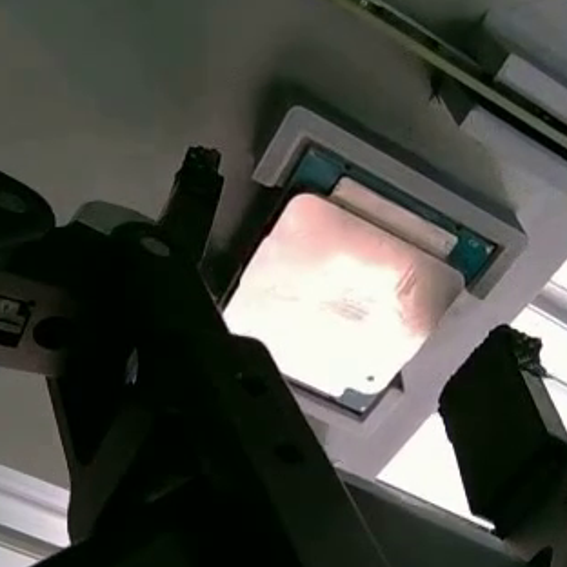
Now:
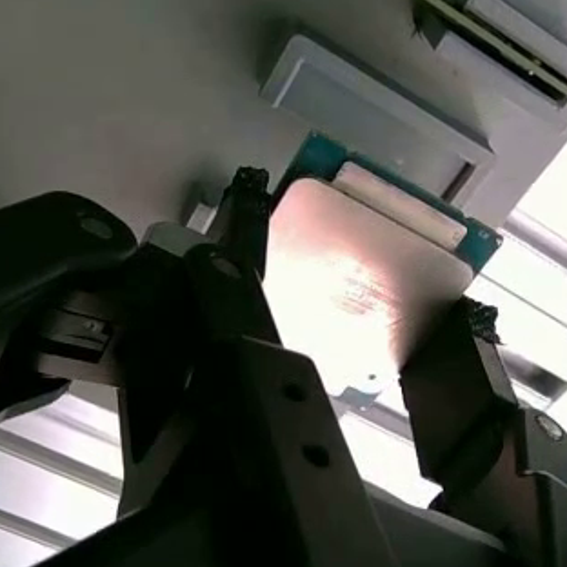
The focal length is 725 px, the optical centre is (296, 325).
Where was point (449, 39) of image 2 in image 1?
[477, 114]
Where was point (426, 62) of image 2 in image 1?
[444, 129]
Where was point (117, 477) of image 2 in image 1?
hidden
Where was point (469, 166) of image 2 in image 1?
[497, 247]
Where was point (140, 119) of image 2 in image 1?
[119, 195]
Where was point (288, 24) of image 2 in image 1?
[286, 94]
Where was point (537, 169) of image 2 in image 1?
out of view
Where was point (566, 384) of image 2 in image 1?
out of view
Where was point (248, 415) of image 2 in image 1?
on the gripper
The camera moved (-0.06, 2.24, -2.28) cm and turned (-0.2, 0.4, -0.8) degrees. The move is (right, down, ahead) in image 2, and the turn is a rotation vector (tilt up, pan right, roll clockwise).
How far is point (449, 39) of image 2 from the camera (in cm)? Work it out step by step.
Match in image 1: (477, 114)
Lens distortion: small
Corrected for the turn = (477, 114) rotated by (0.2, -0.4, 0.8) degrees = (475, 114)
Parallax in y = 114 - 39 = 75 px
Pixels from centre = 114 - 325 = -211 px
Depth = (focal length * move down - pixels from centre * move ahead) / parallax = (725 * 2.24 - (-211) * (-2.28)) / 75 = (1624 - 481.08) / 75 = 1142.92 / 75 = 15.2 cm
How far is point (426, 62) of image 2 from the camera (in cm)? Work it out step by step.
Match in image 1: (444, 129)
Lens distortion: small
Corrected for the turn = (444, 129) rotated by (0.2, -0.4, 0.8) degrees = (442, 129)
Parallax in y = 129 - 62 = 67 px
Pixels from centre = 129 - 325 = -196 px
Depth = (focal length * move down - pixels from centre * move ahead) / parallax = (725 * 2.24 - (-196) * (-2.28)) / 67 = (1624 - 446.88) / 67 = 1177.12 / 67 = 17.6 cm
